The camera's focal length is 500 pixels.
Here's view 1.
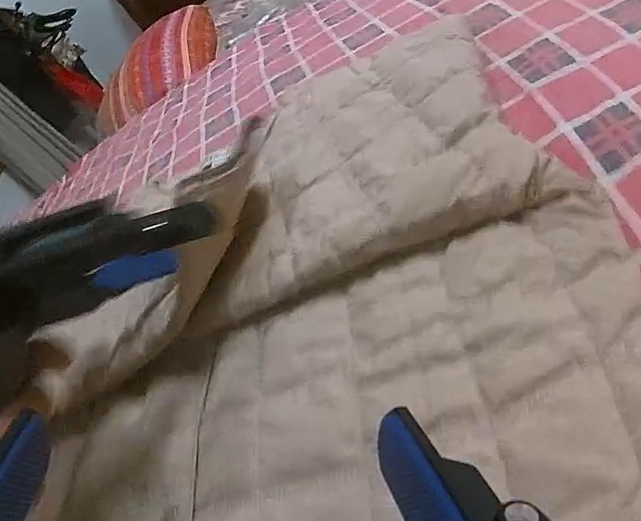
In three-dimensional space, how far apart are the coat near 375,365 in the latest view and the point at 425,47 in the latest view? 23.9 cm
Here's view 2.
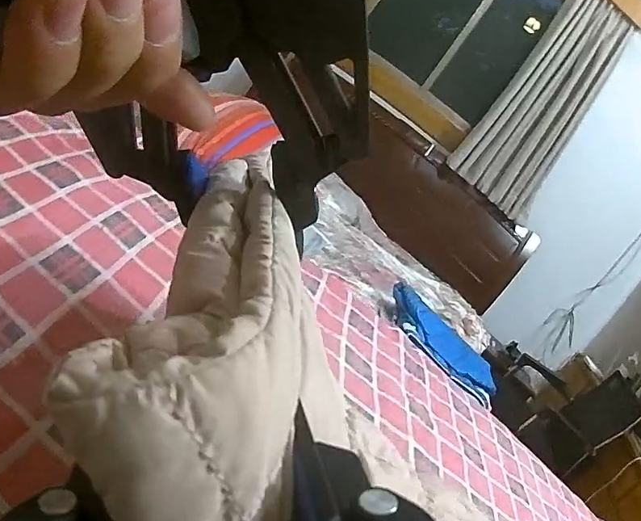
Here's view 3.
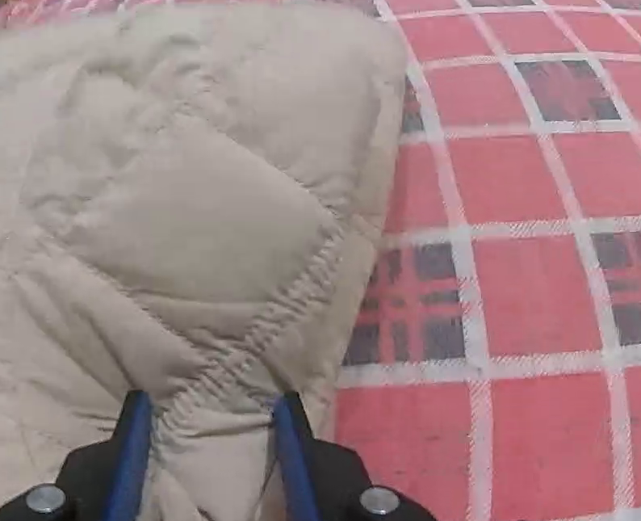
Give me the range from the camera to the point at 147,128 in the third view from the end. 74.6 cm
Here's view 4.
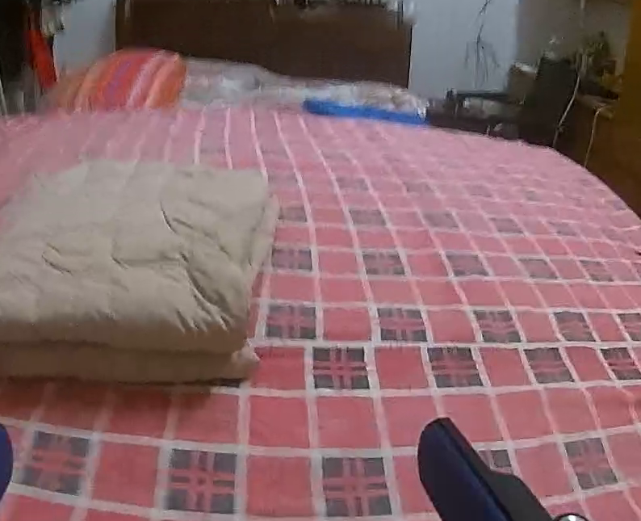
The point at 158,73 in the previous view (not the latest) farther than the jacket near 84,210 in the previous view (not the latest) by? 3.0 cm
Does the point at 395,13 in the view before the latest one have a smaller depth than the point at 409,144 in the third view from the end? yes
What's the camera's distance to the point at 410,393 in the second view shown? 53.5 cm
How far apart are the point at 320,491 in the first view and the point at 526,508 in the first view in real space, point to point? 14.7 cm
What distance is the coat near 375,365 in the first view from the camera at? 23.8 cm
